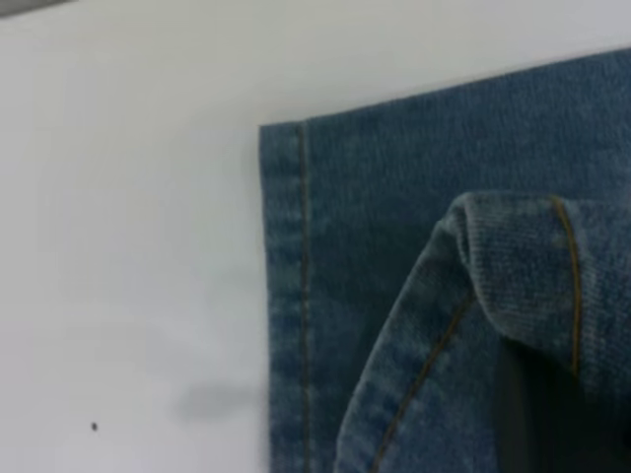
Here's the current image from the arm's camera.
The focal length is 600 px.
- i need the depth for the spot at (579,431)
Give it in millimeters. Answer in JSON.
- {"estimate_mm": 92}
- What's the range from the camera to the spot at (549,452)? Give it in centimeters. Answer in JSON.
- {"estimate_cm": 8.6}
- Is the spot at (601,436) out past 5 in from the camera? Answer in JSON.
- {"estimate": false}
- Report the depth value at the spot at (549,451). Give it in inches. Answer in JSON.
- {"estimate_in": 3.4}
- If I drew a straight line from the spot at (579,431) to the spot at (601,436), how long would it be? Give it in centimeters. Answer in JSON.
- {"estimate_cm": 0.3}
